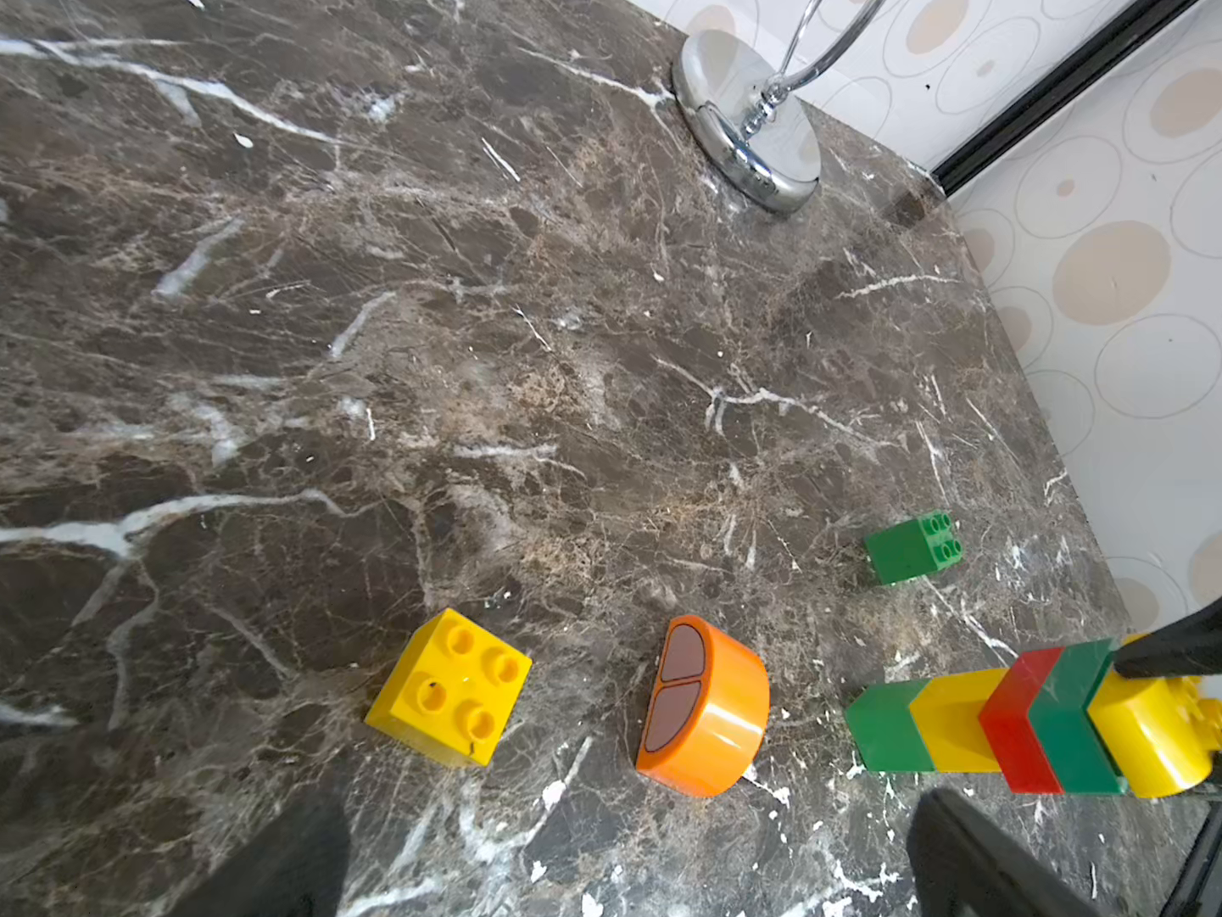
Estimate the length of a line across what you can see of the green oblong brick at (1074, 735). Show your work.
True span ≈ 5.9 cm
Opposite edges: (1067, 647), (1080, 793)
Apparent span = √((1080 − 1067)² + (793 − 647)²) = 147 px
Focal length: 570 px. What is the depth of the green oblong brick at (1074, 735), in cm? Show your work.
Depth = focal length × true span / apparent span = 570 × 5.9 / 147 = 22.9 cm
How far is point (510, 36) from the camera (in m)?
0.336
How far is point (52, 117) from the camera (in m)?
0.189
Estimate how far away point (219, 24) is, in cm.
23.3
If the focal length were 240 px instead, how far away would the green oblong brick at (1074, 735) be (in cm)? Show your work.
Depth = focal length × true span / apparent span = 240 × 5.9 / 147 = 9.6 cm
